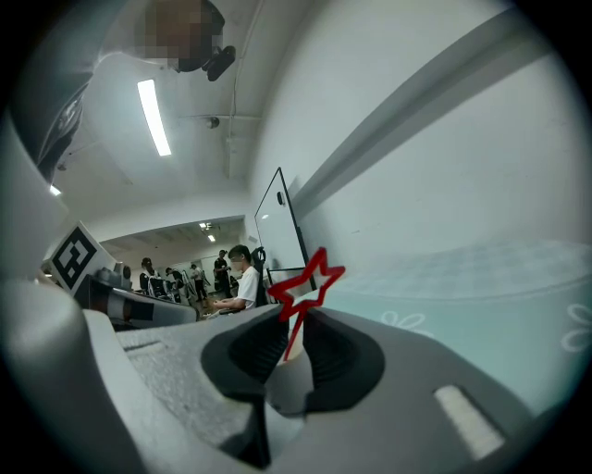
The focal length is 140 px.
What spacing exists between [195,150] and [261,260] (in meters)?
2.546

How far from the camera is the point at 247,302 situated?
1.206 metres

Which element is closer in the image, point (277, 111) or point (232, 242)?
point (277, 111)

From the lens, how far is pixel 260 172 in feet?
7.122

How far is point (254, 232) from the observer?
9.943 feet

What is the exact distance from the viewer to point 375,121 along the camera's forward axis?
57.7 centimetres

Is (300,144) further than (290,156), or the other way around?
(290,156)

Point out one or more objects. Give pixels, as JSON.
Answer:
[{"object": "star", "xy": [306, 280]}, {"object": "thin stick", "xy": [292, 338]}]

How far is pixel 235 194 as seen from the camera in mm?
3063

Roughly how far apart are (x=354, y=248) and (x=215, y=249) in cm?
499.5

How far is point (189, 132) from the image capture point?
167.4cm

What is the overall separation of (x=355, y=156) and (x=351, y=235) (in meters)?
0.566

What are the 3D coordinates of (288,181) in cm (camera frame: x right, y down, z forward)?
(-9.5, -56.0, 140.1)

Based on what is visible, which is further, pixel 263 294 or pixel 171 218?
pixel 171 218

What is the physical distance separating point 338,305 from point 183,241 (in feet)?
18.603

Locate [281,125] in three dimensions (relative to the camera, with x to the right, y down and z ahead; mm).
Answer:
(-171, -1211, 1300)

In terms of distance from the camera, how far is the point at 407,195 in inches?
24.41

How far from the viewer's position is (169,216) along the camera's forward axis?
237.3cm
